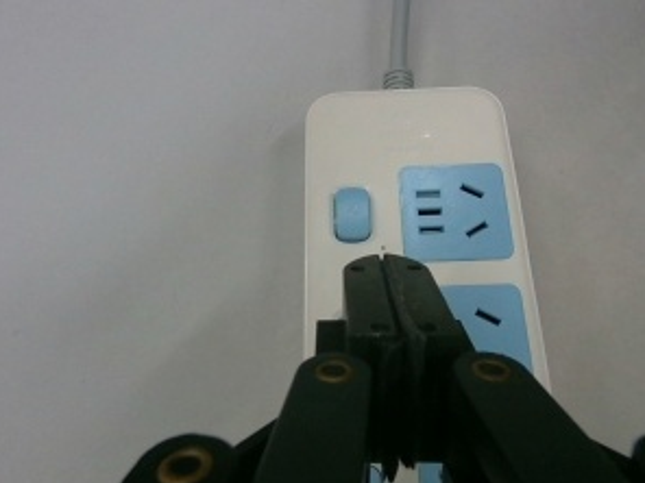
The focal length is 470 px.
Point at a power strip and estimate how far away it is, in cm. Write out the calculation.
Location: (412, 196)
Edge pixels: (306, 238), (524, 238)
Size in the image = 524 - 306 = 218 px
Real size ≈ 6.8 cm
Depth = focal length × real size / size in the image = 470 × 6.8 / 218 = 14.7 cm
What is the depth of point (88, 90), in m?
0.213
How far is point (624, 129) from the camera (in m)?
0.191
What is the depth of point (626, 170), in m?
0.184
